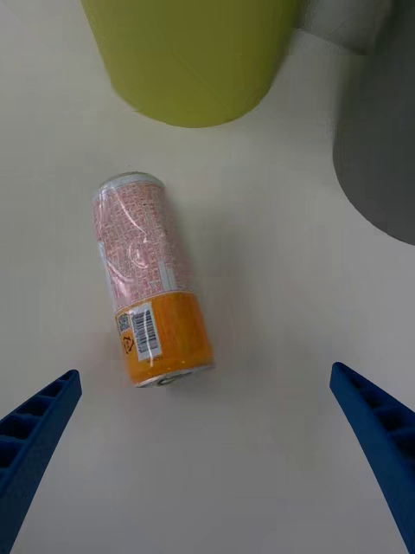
> Compared with the point at (x=248, y=519), is the point at (x=345, y=73) closer to the camera? Yes or no?
No
> In this picture, how far from the camera is the can @ (x=151, y=281)? Report lengths in centimeters.
19.5
> I'd like the distance from the camera to the point at (x=251, y=499). Report lengths in centimeters.
21.0
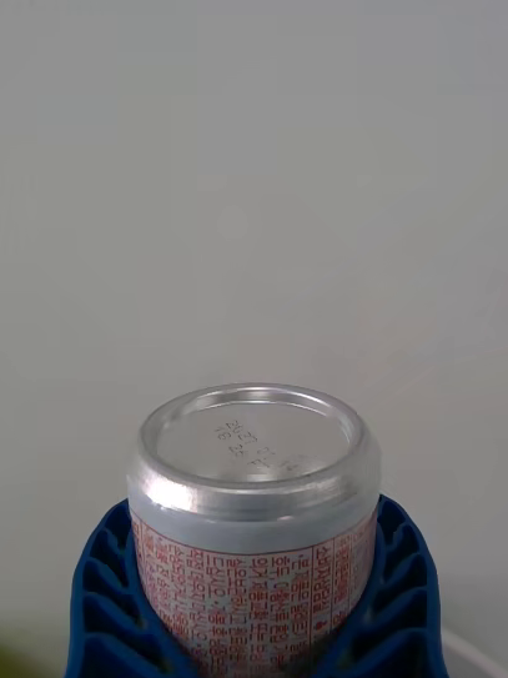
> Compared with the point at (x=20, y=602), is the point at (x=217, y=315) closer to the camera? Yes or no?
Yes
> In this picture, how far from the camera is the point at (x=476, y=437)? Report lengths in centimeters.
20.1
> I'd like the distance from the camera to the point at (x=20, y=277). Report lengths in centimeters.
17.8
